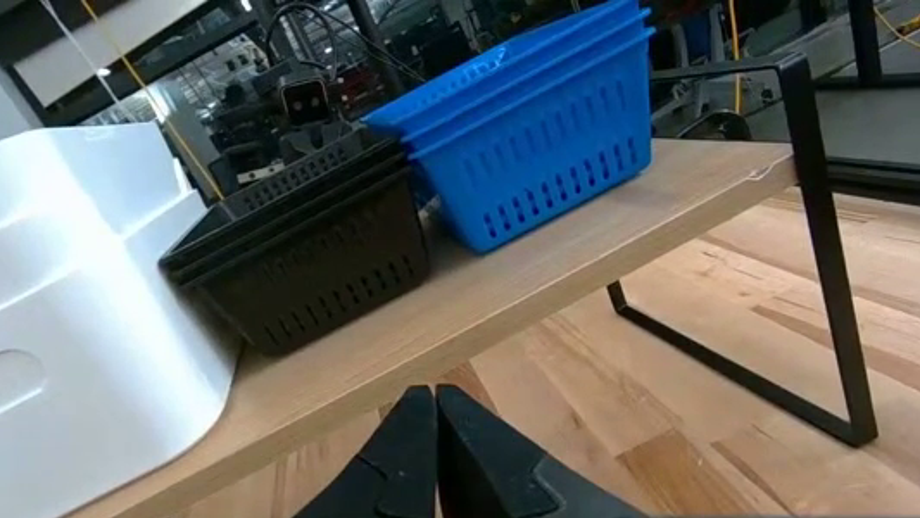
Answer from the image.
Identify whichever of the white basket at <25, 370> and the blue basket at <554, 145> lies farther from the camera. From the camera's viewpoint, the farther of the white basket at <25, 370> and the blue basket at <554, 145> is the blue basket.
